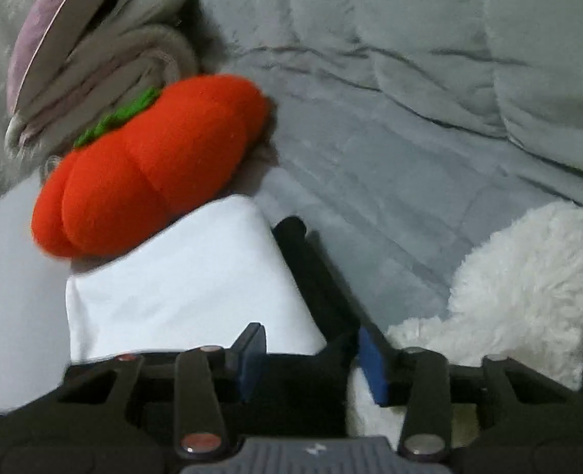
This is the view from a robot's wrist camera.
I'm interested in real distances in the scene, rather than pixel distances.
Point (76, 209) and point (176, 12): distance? 66.4 cm
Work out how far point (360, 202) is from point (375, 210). 1.8 cm
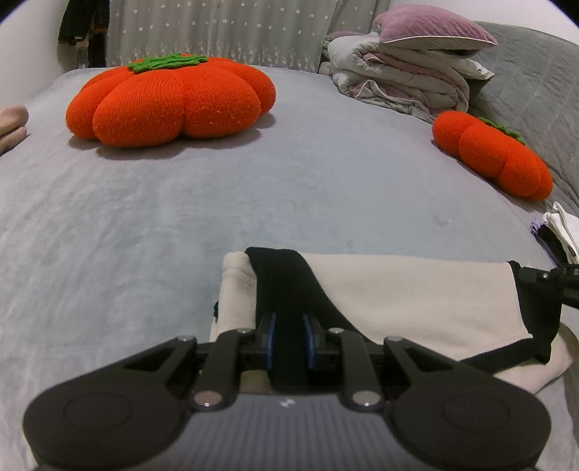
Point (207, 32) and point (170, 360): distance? 239.9 cm
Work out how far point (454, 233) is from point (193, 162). 34.5 cm
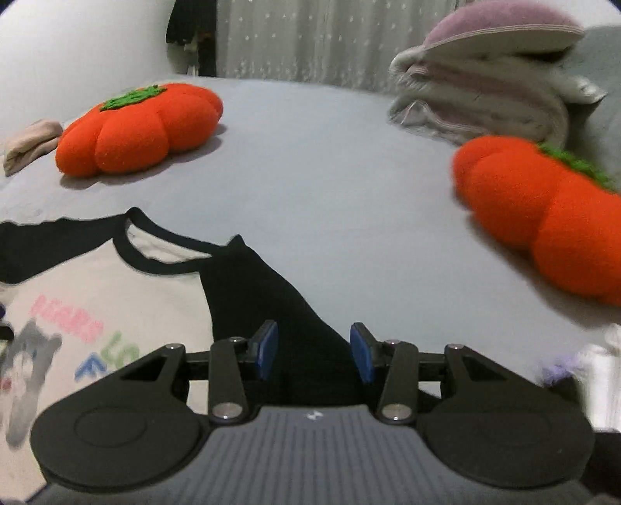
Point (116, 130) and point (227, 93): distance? 67.9 cm
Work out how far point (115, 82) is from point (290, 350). 251.0 cm
